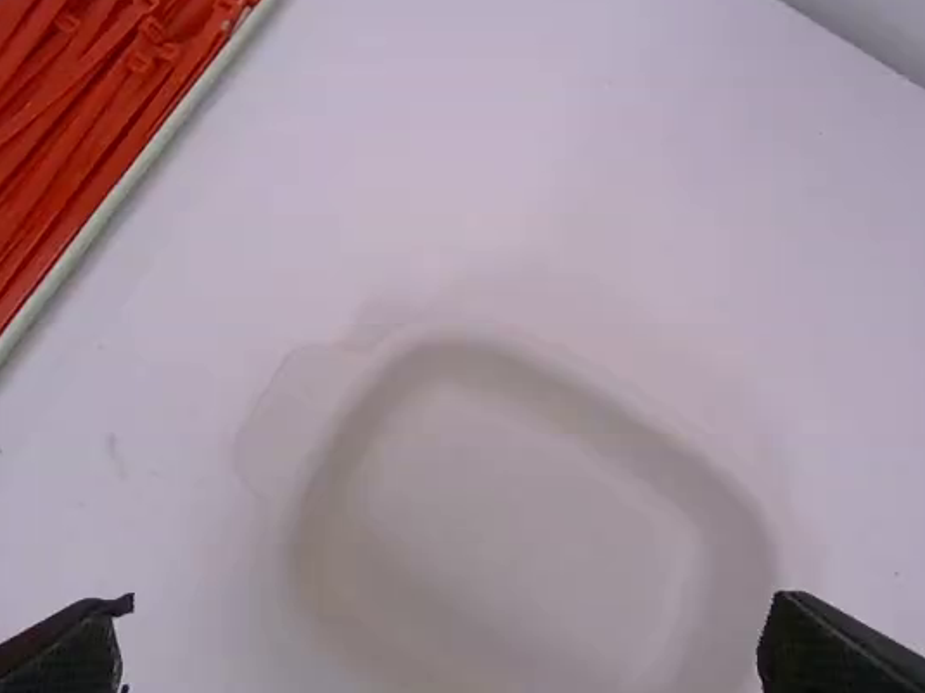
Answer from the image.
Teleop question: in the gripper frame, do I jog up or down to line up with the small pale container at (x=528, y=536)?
Go down.
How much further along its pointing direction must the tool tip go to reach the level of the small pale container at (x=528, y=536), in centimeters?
16.0 cm or so.
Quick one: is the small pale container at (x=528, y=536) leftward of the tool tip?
no
